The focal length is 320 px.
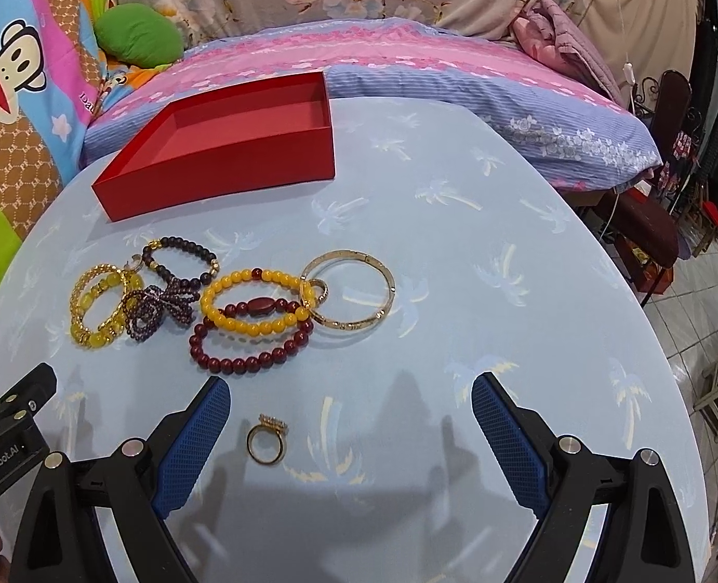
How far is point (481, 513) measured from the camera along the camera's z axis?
4.49 inches

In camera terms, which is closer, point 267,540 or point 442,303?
point 267,540

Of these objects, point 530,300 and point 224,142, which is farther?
point 224,142

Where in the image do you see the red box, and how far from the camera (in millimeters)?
(226, 152), 232 millimeters

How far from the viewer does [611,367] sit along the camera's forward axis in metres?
0.153

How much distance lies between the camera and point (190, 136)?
1.213 feet

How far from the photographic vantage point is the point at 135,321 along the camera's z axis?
181 mm

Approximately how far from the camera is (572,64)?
636 mm

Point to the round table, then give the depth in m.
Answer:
(505, 267), 0.205 m

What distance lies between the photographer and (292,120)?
14.47 inches

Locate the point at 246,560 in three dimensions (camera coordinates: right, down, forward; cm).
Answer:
(-5.0, 12.2, 10.1)

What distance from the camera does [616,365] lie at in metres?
0.154

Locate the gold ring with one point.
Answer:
(267,439)

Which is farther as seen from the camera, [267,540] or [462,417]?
[462,417]

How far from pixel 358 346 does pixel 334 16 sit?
1.283 meters

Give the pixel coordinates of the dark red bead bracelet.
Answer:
(247, 345)

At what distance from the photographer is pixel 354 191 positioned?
0.259 meters

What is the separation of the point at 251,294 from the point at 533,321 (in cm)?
17.7

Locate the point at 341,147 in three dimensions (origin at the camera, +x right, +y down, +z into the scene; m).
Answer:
(-0.018, -0.149, 0.311)

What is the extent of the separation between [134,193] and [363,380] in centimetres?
26.6

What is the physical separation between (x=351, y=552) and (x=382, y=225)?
20.6cm
